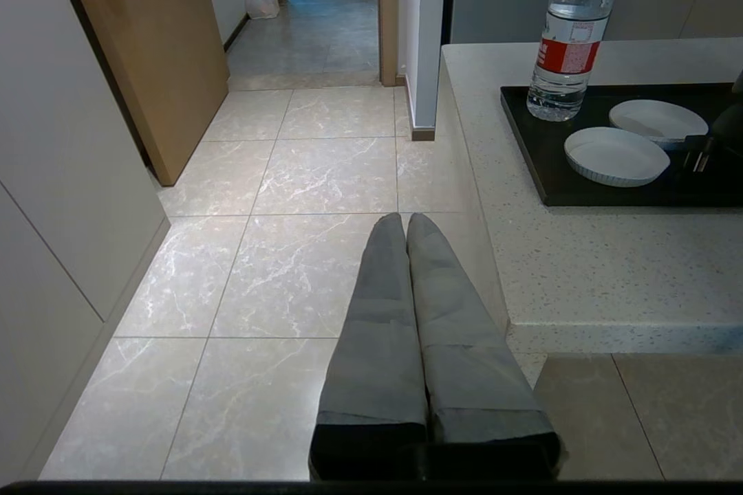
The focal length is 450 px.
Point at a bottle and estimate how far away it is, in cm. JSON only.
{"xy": [556, 84], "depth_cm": 53.2}
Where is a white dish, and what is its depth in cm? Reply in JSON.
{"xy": [614, 157], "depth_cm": 48.6}
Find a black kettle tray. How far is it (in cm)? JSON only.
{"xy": [682, 188], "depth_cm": 45.6}
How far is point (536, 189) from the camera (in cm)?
47.1
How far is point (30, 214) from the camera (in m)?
1.088
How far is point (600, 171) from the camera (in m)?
0.464
